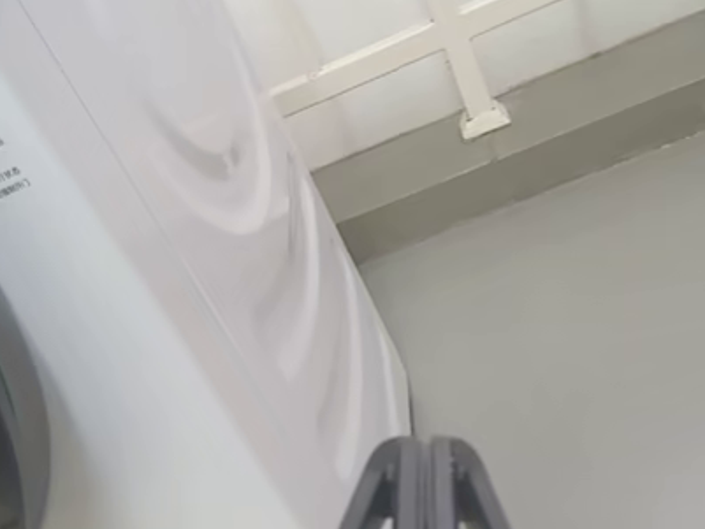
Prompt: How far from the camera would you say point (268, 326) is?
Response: 22.8 inches.

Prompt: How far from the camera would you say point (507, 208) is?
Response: 50.5 inches.

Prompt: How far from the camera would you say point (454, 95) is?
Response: 57.0 inches.

